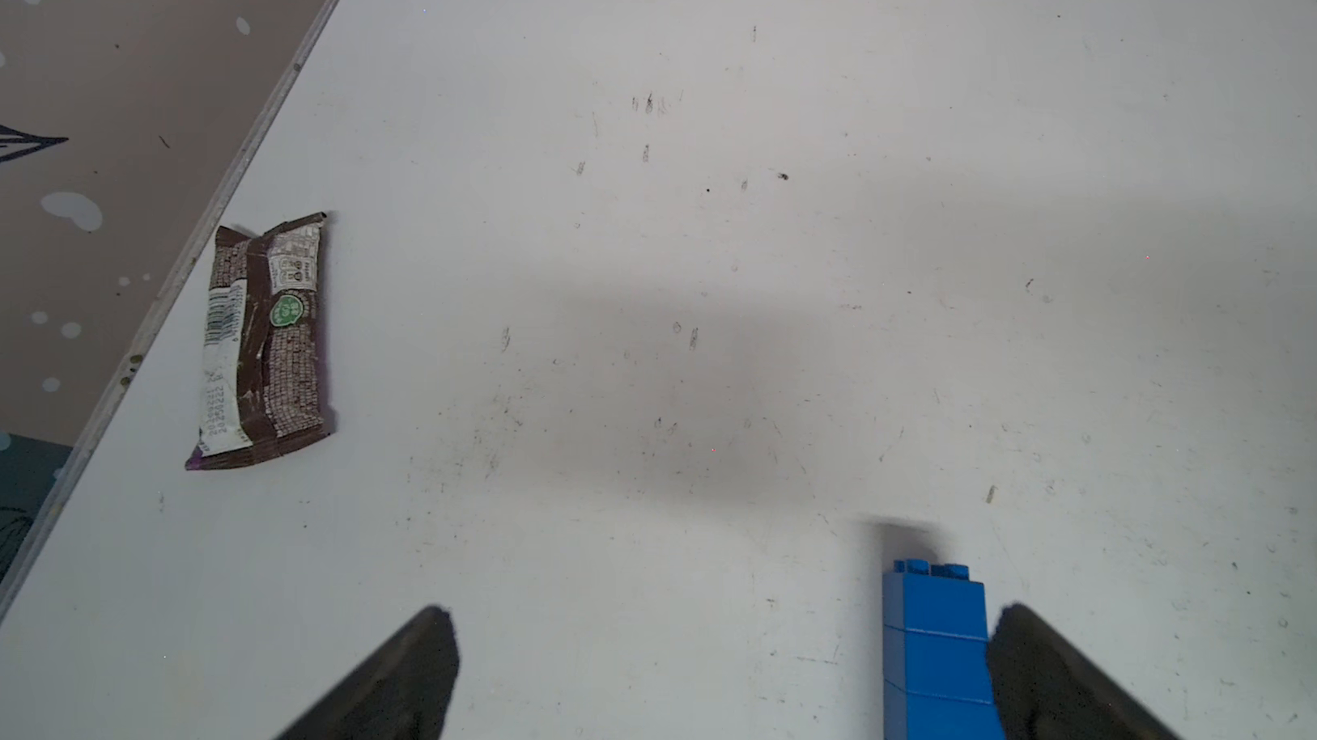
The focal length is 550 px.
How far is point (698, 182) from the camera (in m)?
0.324
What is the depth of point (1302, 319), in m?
0.287
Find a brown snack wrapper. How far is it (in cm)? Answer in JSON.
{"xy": [261, 402], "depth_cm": 25.8}
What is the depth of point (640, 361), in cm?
28.2
